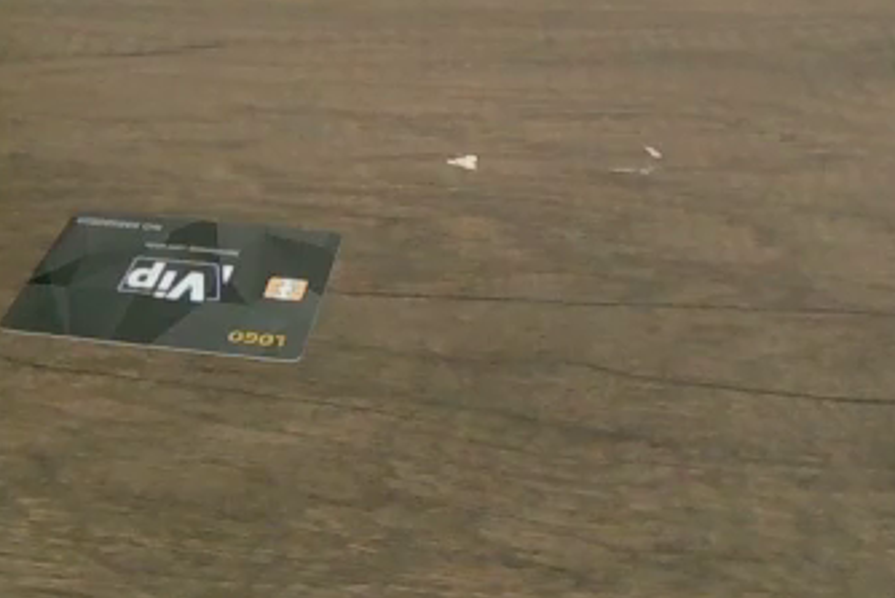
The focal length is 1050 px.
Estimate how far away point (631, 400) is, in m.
0.262
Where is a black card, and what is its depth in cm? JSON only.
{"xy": [151, 282], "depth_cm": 30.1}
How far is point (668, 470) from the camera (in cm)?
24.4
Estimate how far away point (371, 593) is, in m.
0.220
